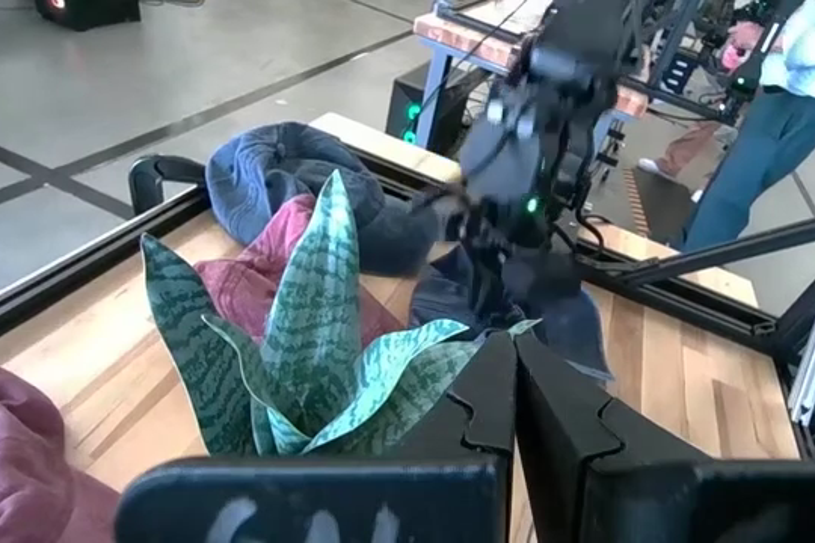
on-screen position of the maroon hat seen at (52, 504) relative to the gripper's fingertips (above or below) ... below
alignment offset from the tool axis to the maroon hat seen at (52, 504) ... 25.5 cm left and 16.4 cm down
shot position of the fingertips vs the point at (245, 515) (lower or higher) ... higher
